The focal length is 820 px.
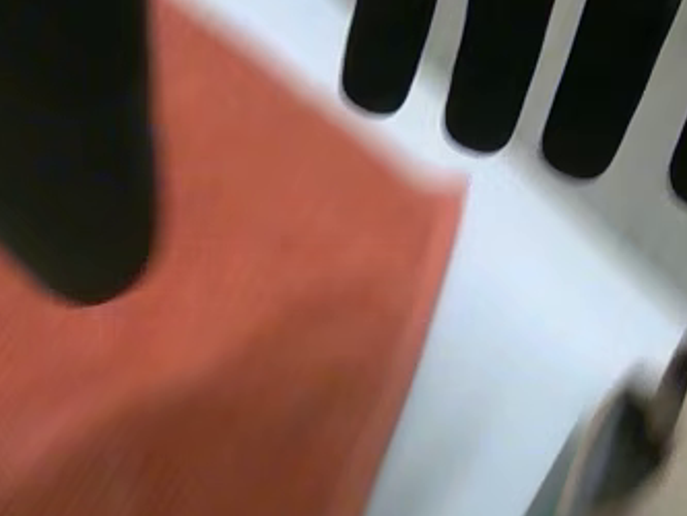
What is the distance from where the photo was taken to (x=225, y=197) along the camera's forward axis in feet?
1.205

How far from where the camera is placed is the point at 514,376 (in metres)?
0.422

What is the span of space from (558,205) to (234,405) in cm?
35.5

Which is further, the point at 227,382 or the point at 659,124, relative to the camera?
the point at 659,124

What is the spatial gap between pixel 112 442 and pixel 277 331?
9.1 cm

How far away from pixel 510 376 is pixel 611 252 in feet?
0.706

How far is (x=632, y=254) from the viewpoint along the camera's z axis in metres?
0.630

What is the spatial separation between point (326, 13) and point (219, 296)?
274mm

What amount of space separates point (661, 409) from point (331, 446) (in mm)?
139

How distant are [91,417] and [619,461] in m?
0.211

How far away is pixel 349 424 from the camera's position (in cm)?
32.5

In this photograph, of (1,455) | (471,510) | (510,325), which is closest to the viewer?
(1,455)

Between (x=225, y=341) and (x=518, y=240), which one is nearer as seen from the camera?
(x=225, y=341)

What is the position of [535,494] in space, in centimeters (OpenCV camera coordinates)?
(8.9, 10.9, 36.7)

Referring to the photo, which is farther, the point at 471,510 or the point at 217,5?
the point at 217,5

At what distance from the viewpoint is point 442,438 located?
360mm

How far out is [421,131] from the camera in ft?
1.672

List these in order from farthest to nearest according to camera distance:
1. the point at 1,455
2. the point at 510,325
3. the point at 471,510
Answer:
the point at 510,325, the point at 471,510, the point at 1,455

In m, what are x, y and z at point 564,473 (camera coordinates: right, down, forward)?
(0.109, 0.106, 0.390)

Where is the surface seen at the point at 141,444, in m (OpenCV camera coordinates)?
(-0.064, 0.060, 0.263)

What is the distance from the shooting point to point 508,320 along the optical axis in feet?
1.484

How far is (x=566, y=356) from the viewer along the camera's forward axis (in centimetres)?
46.6

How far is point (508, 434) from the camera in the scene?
386 mm
